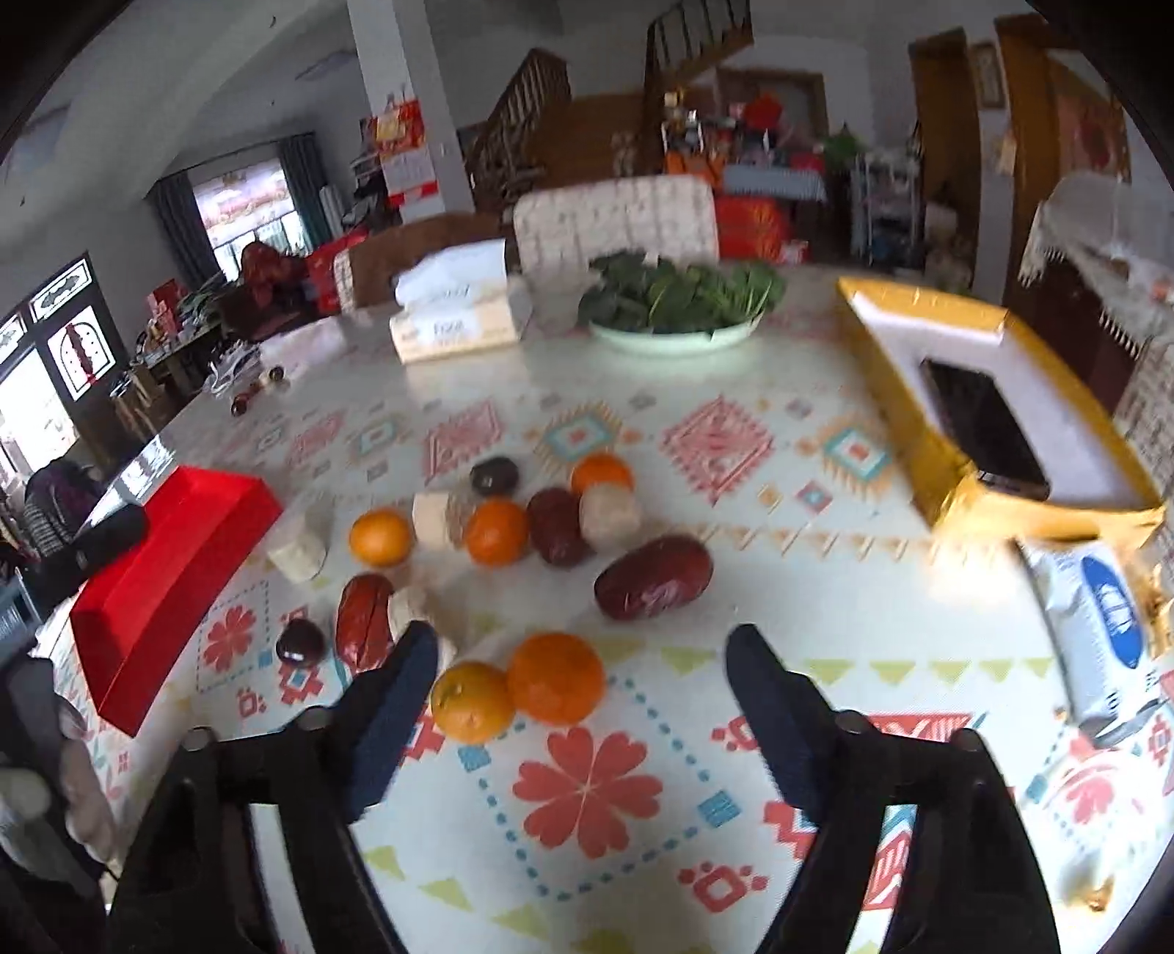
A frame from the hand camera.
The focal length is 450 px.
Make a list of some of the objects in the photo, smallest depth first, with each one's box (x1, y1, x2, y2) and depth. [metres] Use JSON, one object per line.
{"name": "orange fruit", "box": [507, 633, 605, 726], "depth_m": 0.150}
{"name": "orange fruit", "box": [431, 661, 515, 745], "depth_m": 0.153}
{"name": "red date", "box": [594, 535, 713, 621], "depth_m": 0.178}
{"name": "red date", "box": [335, 574, 394, 674], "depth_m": 0.187}
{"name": "dark brown round fruit", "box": [275, 618, 326, 668], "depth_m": 0.189}
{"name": "white cylindrical food piece", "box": [580, 482, 643, 553], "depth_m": 0.208}
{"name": "orange fruit", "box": [464, 498, 529, 567], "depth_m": 0.210}
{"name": "red date", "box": [527, 488, 592, 568], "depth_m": 0.216}
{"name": "white cylindrical food piece", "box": [412, 491, 474, 550], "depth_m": 0.224}
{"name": "orange fruit", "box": [349, 509, 414, 567], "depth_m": 0.226}
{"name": "white cylindrical food piece", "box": [266, 511, 327, 583], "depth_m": 0.230}
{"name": "orange fruit", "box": [571, 453, 635, 495], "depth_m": 0.232}
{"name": "dark brown round fruit", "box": [470, 456, 519, 498], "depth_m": 0.255}
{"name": "white plate", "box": [588, 317, 762, 357], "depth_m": 0.359}
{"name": "green leafy vegetable", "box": [579, 250, 785, 335], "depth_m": 0.367}
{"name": "patterned fabric chair", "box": [513, 176, 718, 277], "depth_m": 0.797}

